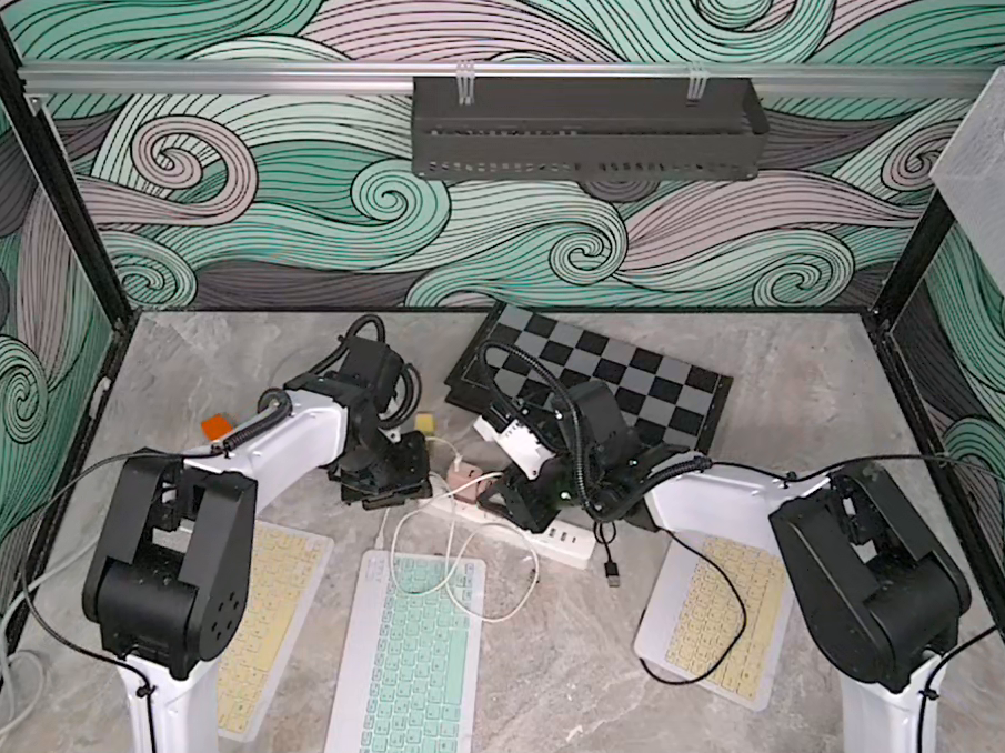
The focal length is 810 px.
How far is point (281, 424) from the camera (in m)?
0.648
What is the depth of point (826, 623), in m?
0.547
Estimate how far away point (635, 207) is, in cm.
115.5
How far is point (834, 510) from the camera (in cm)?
58.2
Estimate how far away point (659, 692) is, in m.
0.874
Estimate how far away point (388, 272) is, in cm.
123.5
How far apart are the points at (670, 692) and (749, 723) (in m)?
0.084
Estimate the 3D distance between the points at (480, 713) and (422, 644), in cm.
9.8
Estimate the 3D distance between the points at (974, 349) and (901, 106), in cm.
33.7
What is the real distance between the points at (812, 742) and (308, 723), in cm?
52.7
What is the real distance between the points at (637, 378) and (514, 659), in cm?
41.9
